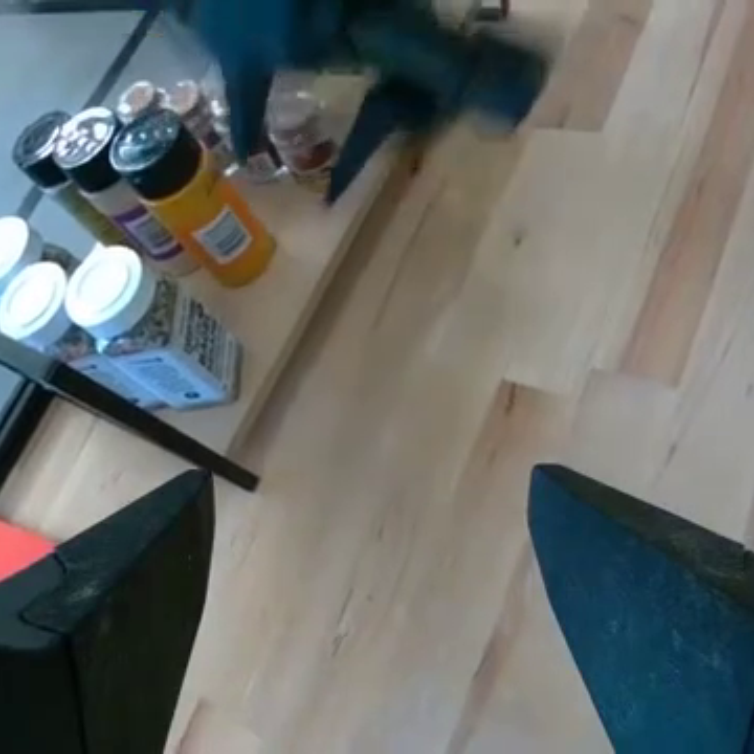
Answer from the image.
Query: Compared with panning right, does panning the camera left carry more or less chance of the black cap at <156, 147> blocking the middle of the view?
Result: More
Query: If the photo were mistakenly rotated 180 degrees and then flipped top-to-bottom, which side of centre would the black cap at <156, 147> be on, right or left?
Result: Right
